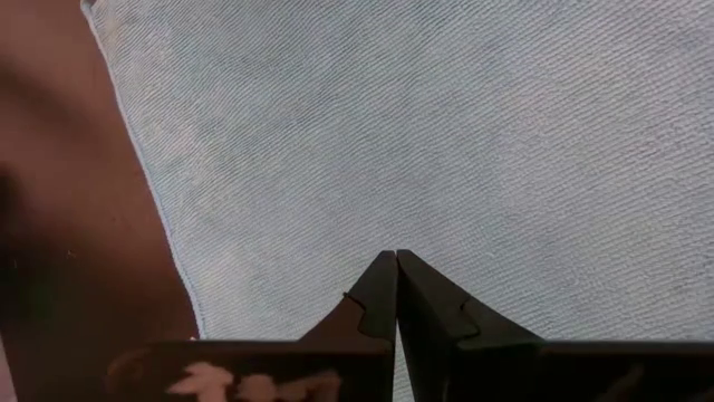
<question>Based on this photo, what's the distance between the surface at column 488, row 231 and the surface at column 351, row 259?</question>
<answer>6.0 centimetres</answer>
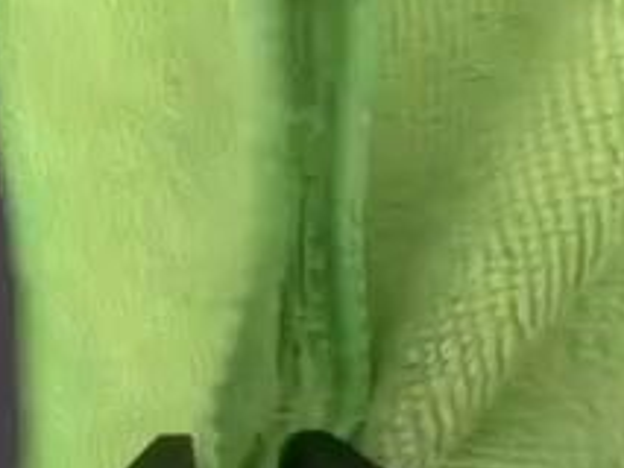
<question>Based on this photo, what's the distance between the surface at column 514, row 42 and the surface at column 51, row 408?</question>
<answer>9.9 centimetres</answer>
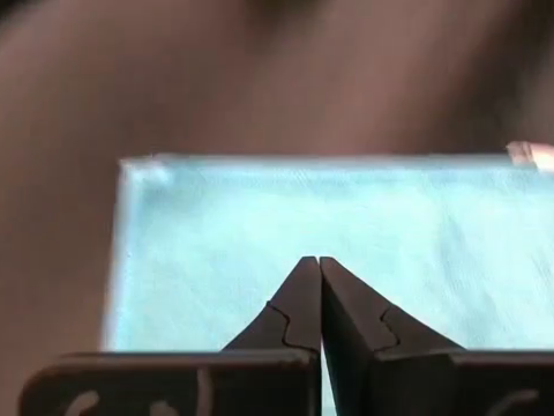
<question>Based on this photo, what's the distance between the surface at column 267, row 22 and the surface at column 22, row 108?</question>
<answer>15.6 centimetres</answer>
